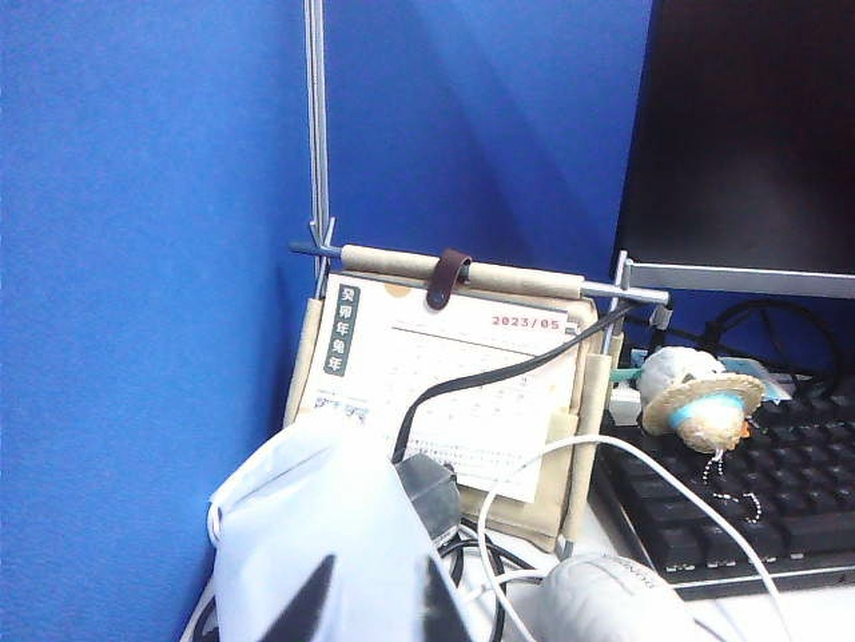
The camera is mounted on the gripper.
- the keyboard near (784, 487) horizontal offset from tool tip: right: 0.215 m
- remaining stroke from fingertips to the keyboard: 0.210 m
